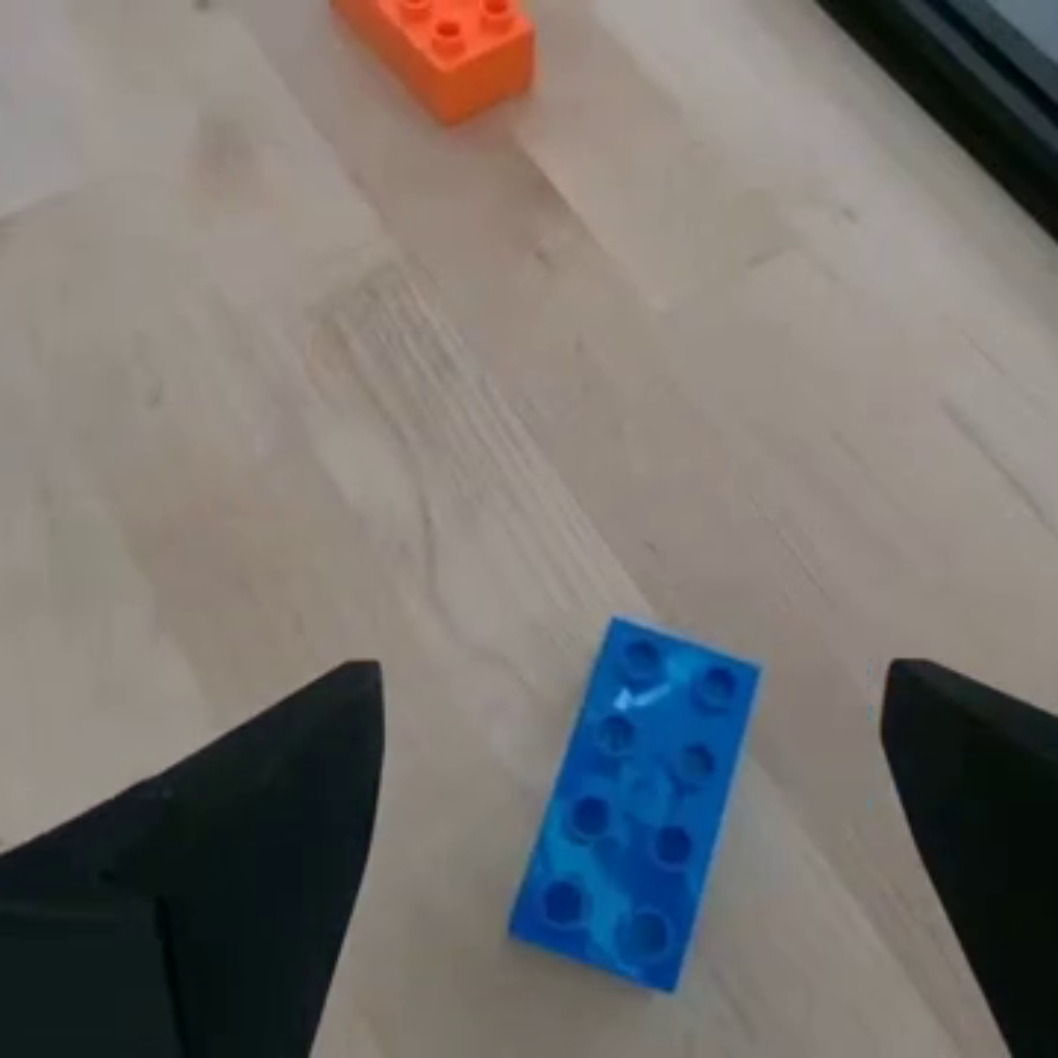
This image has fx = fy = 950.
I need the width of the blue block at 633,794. approximately 3.2 cm
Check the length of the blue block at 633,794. approximately 6.3 cm
